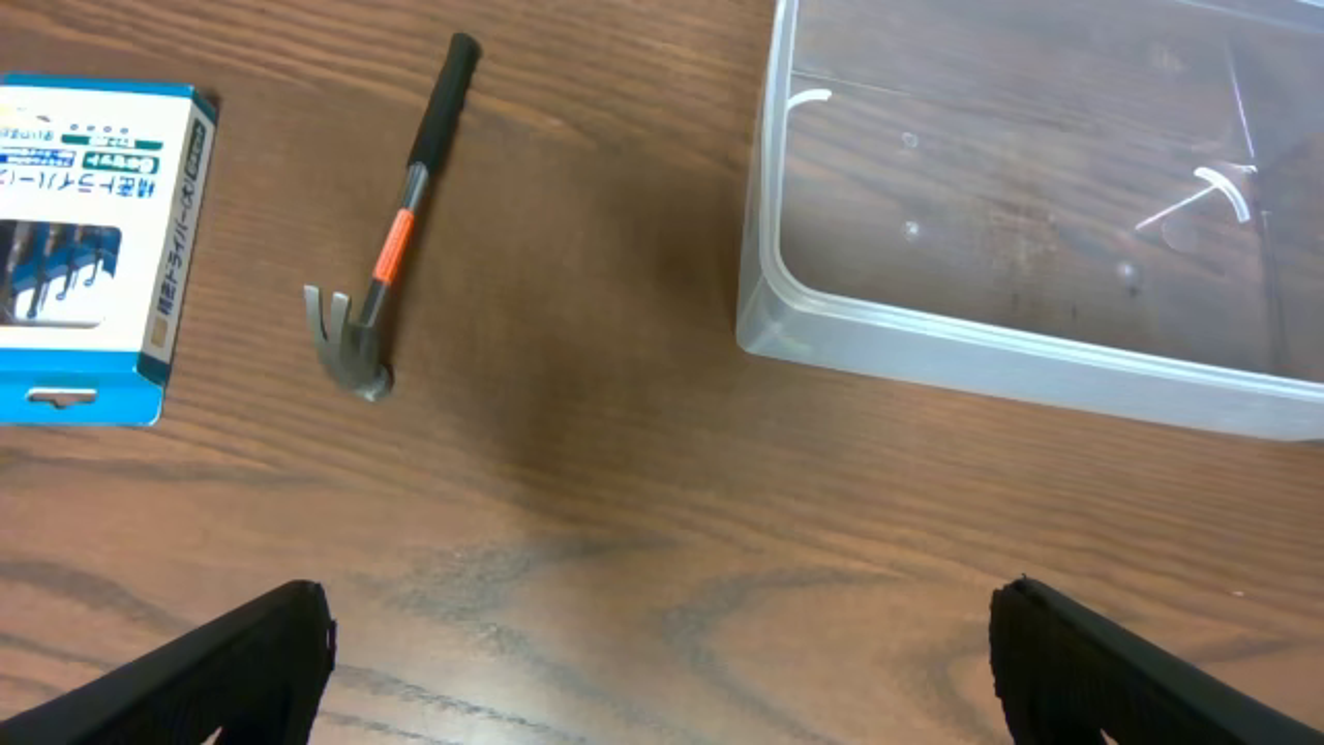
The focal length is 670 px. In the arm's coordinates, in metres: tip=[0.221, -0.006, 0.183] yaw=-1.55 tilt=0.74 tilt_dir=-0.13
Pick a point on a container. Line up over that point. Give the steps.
Container: pixel (1037, 210)
Spot straight below the gripper: (598, 579)
Gap right in the image ~ 0.227 m
Gap up in the image ~ 0.189 m
Image right, in the arm's axes = (cos(yaw), sin(yaw)) = (cos(-1.55), sin(-1.55)) = (0.021, -1.000)
Image up, in the arm's axes = (-sin(yaw), cos(yaw)) = (1.000, 0.021)
Move = gap right * image right + gap up * image up = 0.227 * (0.021, -1.000) + 0.189 * (1.000, 0.021) = (0.194, -0.223) m
New position = tip + move = (0.221, -0.006) + (0.194, -0.223) = (0.415, -0.229) m
Length of the move = sqrt(0.194**2 + (-0.223)**2) = 0.296 m
Lined up before the move (within 0.02 m)? 0.296 >= 0.02, so no
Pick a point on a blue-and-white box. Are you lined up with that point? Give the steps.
Blue-and-white box: pixel (104, 137)
Spot straight below the gripper: (598, 579)
Gap right in the image ~ -0.217 m
Gap up in the image ~ 0.179 m
Image right, in the arm's axes = (cos(yaw), sin(yaw)) = (cos(-1.55), sin(-1.55)) = (0.021, -1.000)
Image up, in the arm's axes = (-sin(yaw), cos(yaw)) = (1.000, 0.021)
Move = gap right * image right + gap up * image up = -0.217 * (0.021, -1.000) + 0.179 * (1.000, 0.021) = (0.174, 0.221) m
New position = tip + move = (0.221, -0.006) + (0.174, 0.221) = (0.395, 0.215) m
Length of the move = sqrt(0.174**2 + 0.221**2) = 0.281 m
Lined up (within 0.02 m)? 0.281 >= 0.02, so no
